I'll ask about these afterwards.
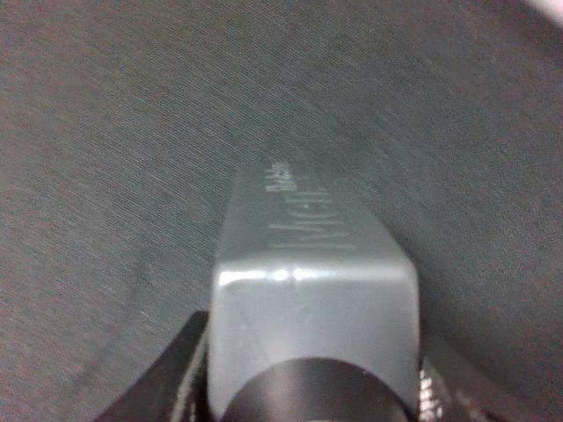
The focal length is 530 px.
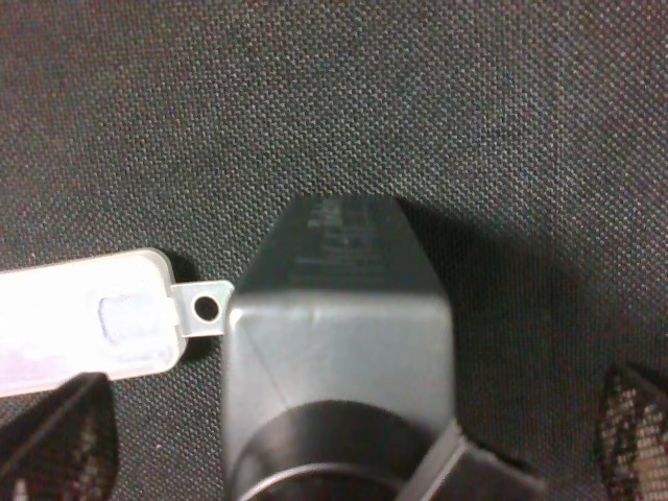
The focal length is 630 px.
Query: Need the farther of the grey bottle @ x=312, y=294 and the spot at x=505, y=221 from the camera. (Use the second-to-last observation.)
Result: the spot at x=505, y=221
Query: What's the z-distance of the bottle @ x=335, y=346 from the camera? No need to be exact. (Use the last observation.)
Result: ~9 centimeters
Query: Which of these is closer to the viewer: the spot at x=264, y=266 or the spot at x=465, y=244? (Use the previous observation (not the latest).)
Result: the spot at x=264, y=266
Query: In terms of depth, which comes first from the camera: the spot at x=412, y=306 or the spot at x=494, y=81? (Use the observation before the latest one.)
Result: the spot at x=412, y=306
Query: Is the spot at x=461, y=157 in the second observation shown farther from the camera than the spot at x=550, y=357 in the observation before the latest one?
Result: no
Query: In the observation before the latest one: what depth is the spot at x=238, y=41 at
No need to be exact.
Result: ~28 centimeters
